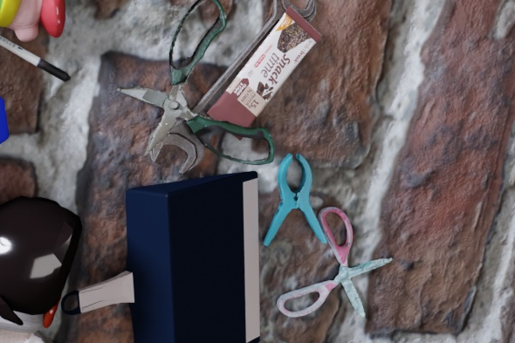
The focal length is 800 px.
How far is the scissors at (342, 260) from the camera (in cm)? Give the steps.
Edges: (341, 209), (289, 317)
True size parallel to the image plane ≈ 16.0 cm
Apparent size = √((341 - 289)² + (317 - 209)²) = 120 px
Distance from the camera = focal length × true size / apparent size = 800 × 16.0 / 120 = 106.7 cm
